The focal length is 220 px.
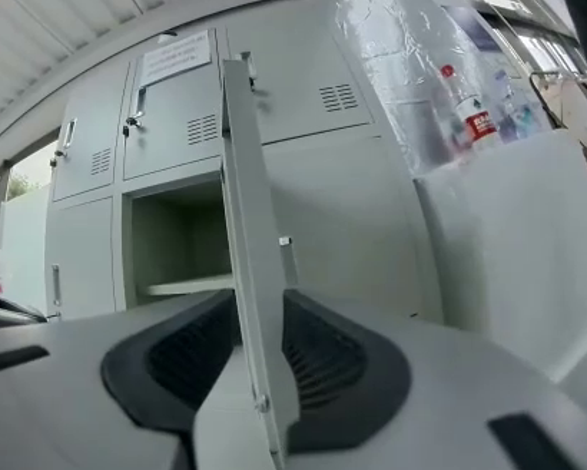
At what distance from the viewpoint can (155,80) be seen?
38.9 cm

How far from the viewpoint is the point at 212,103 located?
1.260ft

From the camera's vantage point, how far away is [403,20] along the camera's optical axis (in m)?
0.420

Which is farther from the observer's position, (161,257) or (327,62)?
(161,257)

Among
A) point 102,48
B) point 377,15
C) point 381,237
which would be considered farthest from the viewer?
point 102,48

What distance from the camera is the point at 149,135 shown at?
38.3 centimetres

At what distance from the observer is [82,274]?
0.366 meters

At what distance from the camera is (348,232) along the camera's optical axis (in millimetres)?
364

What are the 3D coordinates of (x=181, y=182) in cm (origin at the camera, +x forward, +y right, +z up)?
(38.4, -22.3, 9.9)

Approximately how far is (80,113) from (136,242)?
483mm

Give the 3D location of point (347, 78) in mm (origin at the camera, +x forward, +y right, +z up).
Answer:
(383, 127, 321)

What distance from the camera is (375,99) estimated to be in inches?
14.91

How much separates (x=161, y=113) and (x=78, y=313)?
52.4cm

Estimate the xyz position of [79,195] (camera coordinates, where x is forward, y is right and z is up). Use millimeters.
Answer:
(377, -531, 72)

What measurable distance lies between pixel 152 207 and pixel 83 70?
174.8cm

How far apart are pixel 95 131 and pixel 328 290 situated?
68.8cm

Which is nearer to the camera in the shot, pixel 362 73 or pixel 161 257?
pixel 362 73

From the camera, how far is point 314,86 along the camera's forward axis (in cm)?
38.2

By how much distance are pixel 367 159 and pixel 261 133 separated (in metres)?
0.203

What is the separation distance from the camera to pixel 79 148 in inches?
15.20

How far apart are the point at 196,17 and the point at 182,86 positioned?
3.971 ft

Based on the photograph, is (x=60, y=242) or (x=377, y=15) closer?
(x=60, y=242)

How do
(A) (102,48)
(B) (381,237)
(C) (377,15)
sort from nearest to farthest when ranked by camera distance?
(B) (381,237)
(C) (377,15)
(A) (102,48)
